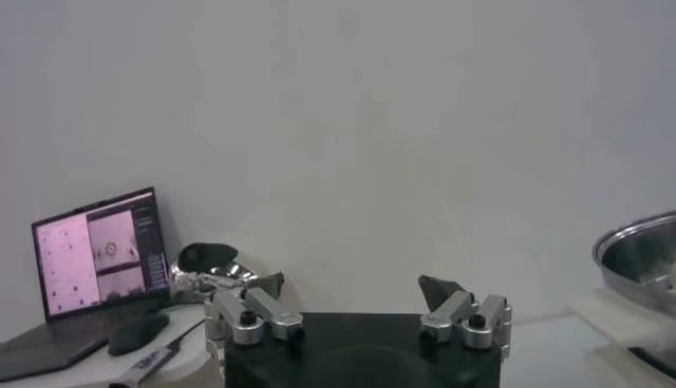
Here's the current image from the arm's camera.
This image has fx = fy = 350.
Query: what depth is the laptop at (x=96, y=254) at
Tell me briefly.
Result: Close to 78.7 cm.
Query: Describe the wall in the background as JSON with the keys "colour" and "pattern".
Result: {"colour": "grey", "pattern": "plain"}
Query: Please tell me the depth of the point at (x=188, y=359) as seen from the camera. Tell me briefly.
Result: I'd estimate 42.7 cm.
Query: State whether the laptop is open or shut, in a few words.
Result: Open, with its screen on
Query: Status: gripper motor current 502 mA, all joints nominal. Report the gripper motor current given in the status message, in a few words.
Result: 502 mA
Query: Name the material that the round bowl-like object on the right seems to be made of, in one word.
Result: Metal
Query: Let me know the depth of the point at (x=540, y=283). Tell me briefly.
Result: The point at (x=540, y=283) sits about 64.5 cm away.
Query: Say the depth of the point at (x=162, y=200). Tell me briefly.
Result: Estimated at 77.8 cm.
